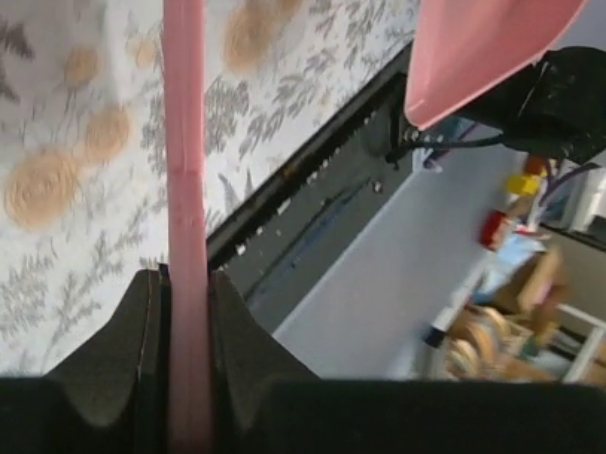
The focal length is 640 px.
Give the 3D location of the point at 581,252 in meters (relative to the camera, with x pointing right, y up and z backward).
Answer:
(1.759, -0.153, -4.462)

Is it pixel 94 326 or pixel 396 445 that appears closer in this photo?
pixel 396 445

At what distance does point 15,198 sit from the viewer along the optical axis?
10.53 inches

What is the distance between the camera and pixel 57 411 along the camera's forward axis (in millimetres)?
38

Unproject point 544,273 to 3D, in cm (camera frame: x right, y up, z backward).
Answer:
(141.8, -26.9, -413.6)

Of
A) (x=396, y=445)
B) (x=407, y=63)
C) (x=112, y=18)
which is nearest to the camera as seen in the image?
(x=396, y=445)

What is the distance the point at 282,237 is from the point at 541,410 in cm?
45.2

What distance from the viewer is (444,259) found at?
0.88m

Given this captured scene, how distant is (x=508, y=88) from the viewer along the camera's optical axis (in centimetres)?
56.4

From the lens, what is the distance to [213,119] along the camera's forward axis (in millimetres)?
362

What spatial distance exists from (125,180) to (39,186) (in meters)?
0.05

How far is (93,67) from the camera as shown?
0.27 m

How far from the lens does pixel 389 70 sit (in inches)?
21.00

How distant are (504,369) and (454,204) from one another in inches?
126.64

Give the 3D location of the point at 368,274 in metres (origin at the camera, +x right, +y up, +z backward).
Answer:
(0.062, -0.047, -0.668)

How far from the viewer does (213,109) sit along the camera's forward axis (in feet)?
1.17

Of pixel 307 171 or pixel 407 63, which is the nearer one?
pixel 307 171

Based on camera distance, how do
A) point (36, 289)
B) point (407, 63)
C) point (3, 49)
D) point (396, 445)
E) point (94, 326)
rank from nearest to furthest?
1. point (396, 445)
2. point (3, 49)
3. point (36, 289)
4. point (94, 326)
5. point (407, 63)

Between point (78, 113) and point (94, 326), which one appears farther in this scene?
point (94, 326)

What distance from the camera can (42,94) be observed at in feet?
0.84

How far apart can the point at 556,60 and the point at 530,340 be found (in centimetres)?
370.3

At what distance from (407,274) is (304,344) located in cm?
21.2

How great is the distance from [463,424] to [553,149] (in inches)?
22.03
